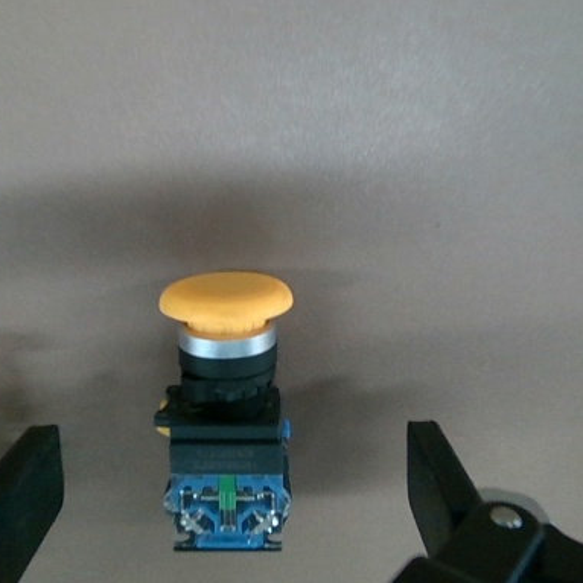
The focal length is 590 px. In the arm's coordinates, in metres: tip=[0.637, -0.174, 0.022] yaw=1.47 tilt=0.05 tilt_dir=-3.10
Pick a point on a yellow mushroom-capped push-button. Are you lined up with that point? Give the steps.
Yellow mushroom-capped push-button: at (223, 410)
Spot straight below the gripper: (236, 419)
Offset right in the image ≈ -0.003 m
Offset up in the image ≈ 0.003 m
Image right, in the arm's axes = (cos(yaw), sin(yaw)) = (cos(1.47), sin(1.47)) = (0.101, 0.995)
Image up, in the arm's axes = (-sin(yaw), cos(yaw)) = (-0.995, 0.101)
Move = offset right × image right + offset up × image up = -0.003 × (0.101, 0.995) + 0.003 × (-0.995, 0.101) = (-0.003, -0.003) m
Goal = tip + move = (0.637, -0.174) + (-0.003, -0.003) = (0.634, -0.177) m
Distance to move = √((-0.003)² + (-0.003)²) = 0.004 m
Lined up (within 0.02 m)? 0.004 < 0.02, so yes
